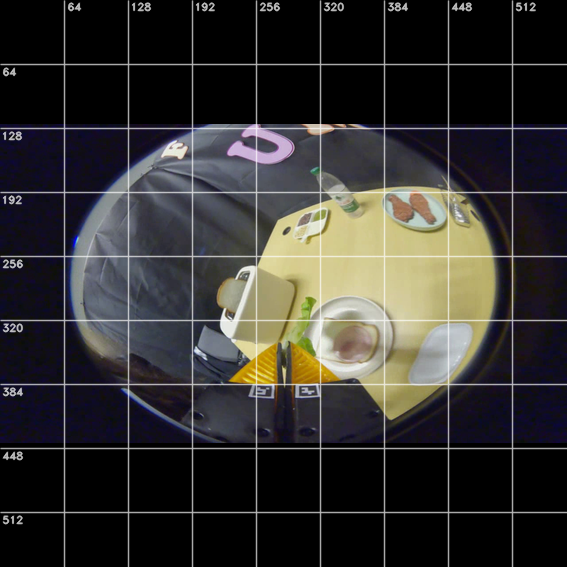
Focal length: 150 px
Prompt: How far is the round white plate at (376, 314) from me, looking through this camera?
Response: 24.6 cm

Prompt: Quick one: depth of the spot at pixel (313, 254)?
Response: 46.7 cm

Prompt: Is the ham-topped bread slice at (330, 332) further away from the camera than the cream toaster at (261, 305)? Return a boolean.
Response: false

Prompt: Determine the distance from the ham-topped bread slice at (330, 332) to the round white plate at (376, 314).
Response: 11.3 cm

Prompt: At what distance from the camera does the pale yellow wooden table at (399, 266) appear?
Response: 25.2 cm

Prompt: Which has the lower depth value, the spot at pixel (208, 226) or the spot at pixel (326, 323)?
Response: the spot at pixel (326, 323)

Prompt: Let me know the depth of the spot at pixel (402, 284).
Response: 23.7 cm

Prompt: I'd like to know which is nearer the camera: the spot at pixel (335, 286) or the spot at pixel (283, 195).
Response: the spot at pixel (335, 286)

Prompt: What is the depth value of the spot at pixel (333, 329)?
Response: 30.0 cm

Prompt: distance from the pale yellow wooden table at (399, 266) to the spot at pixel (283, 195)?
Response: 70.2 cm

